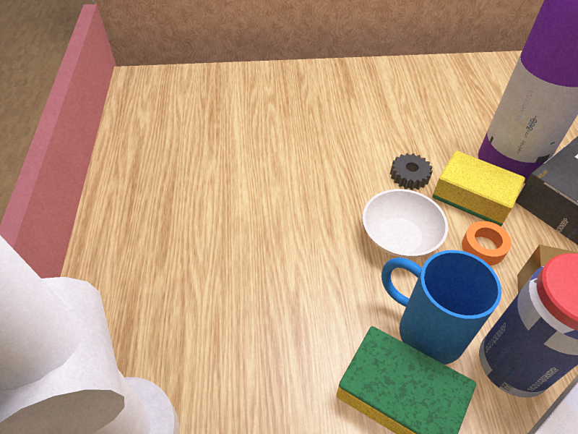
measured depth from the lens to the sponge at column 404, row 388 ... 0.43 meters.
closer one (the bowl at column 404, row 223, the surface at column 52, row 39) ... The bowl at column 404, row 223.
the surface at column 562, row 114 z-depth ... 0.55 meters.
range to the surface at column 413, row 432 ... 0.41 meters.
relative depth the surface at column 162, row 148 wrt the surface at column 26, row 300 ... 0.45 meters.
